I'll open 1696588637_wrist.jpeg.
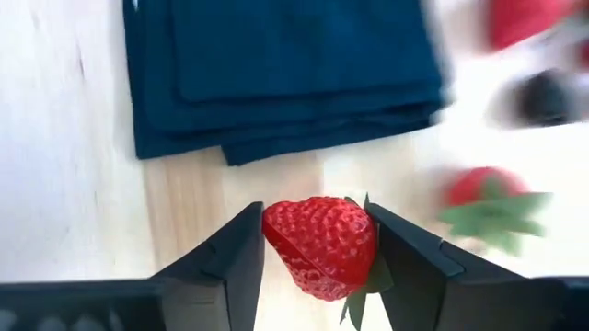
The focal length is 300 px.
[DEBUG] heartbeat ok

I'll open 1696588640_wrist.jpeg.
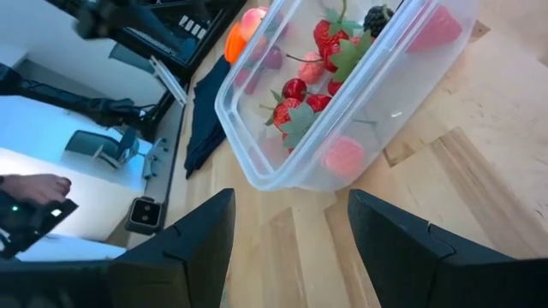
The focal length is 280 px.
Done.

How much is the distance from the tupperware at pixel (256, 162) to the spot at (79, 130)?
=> About 191.6 in
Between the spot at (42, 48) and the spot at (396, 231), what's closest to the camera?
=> The spot at (396, 231)
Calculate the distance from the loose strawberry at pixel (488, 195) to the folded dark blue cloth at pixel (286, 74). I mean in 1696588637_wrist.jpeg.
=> About 4.0 in
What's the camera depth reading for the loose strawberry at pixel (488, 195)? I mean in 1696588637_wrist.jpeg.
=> About 5.1 in
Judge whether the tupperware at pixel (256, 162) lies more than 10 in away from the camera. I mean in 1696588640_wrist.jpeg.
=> No
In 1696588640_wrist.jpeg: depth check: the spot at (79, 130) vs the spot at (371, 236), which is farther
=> The spot at (79, 130)
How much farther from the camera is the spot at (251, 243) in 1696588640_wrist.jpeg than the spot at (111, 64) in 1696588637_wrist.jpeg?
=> 4.9 in
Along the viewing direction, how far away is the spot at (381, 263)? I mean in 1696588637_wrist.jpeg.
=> About 3.6 in
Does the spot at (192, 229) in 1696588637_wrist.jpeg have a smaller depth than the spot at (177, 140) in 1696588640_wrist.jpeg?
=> Yes
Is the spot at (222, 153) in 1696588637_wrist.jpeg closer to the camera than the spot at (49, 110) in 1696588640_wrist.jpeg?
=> Yes
